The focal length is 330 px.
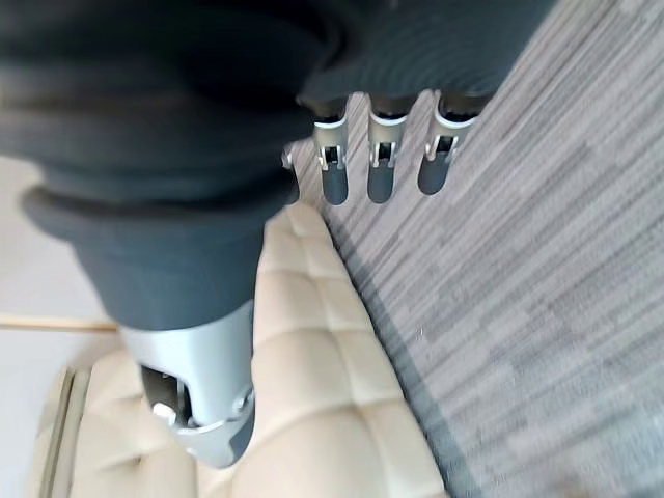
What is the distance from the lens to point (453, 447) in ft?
2.091

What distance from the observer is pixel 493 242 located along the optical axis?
2.070 feet

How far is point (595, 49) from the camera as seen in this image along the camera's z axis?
0.533 m

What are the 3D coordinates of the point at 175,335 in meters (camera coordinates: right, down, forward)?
(-0.027, 0.014, 0.063)

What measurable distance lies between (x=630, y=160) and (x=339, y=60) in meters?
0.629

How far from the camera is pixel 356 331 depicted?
79.7 centimetres

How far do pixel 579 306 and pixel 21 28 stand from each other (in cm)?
65.5

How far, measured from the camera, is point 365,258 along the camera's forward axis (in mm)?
893

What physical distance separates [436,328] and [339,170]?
62.2 cm

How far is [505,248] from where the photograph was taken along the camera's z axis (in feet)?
2.004

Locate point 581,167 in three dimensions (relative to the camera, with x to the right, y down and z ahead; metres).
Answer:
(0.426, -0.157, 0.531)

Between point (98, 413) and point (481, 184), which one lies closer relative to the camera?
point (481, 184)

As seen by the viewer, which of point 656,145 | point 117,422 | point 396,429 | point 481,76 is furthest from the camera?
point 117,422

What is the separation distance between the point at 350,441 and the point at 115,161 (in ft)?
2.052

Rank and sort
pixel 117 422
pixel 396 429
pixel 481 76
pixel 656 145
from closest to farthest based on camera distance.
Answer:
pixel 481 76
pixel 656 145
pixel 396 429
pixel 117 422

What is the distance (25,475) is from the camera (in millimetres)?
832

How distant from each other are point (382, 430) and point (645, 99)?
27.08 inches

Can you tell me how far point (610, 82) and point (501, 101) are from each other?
17.4 centimetres

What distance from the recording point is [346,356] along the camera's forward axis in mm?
736

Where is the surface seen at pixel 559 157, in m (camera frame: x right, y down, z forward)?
(0.411, -0.183, 0.558)

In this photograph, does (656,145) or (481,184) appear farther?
(481,184)

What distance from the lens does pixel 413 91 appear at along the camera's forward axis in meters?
0.082
